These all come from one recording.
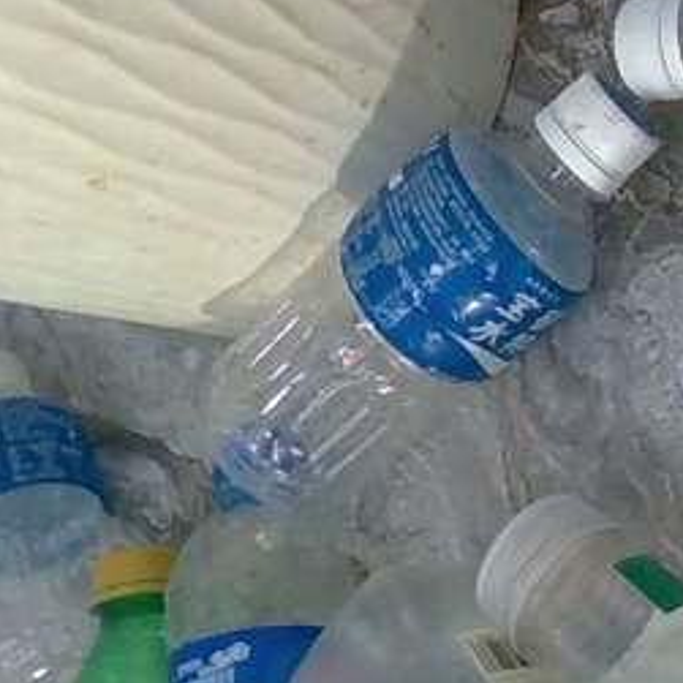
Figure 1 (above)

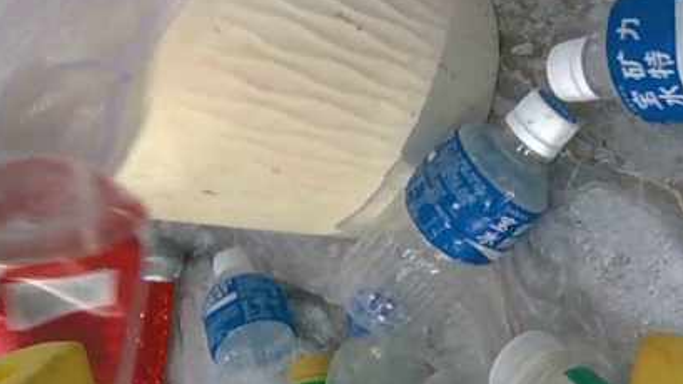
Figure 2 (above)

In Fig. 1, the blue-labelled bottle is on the right.
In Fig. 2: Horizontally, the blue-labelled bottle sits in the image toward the right.
